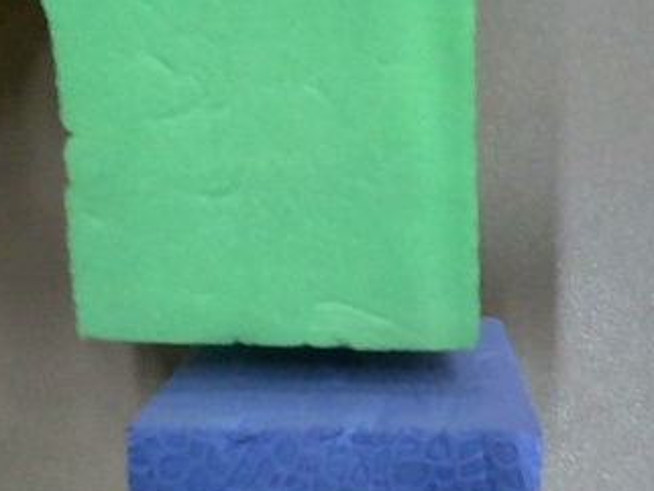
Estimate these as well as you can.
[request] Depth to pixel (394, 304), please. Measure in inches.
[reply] 4.5 inches
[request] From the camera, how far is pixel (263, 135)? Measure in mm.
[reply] 112 millimetres
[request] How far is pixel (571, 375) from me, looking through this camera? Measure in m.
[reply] 0.175 metres
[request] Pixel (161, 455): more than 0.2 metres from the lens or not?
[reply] no
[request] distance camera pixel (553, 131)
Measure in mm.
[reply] 165 millimetres
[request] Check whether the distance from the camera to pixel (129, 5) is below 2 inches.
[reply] no
